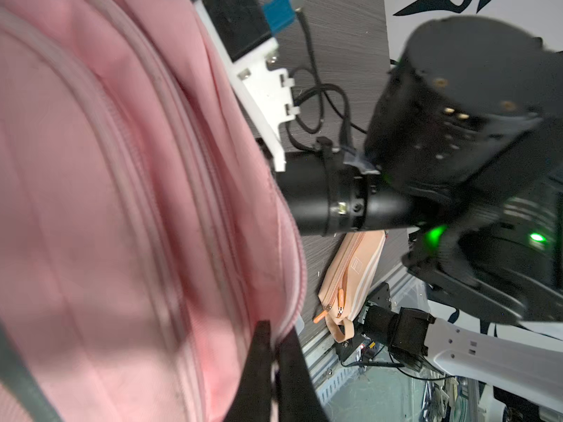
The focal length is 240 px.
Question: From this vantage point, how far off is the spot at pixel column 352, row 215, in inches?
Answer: 5.7 inches.

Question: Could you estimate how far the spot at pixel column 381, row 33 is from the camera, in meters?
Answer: 0.560 meters.

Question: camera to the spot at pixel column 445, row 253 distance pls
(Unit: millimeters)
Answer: 137 millimeters.

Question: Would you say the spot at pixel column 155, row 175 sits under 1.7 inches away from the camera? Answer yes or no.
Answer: No.

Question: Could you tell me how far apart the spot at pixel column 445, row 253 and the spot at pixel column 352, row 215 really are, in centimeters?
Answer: 5.3 centimeters.

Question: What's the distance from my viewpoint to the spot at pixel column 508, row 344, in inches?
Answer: 12.9 inches.

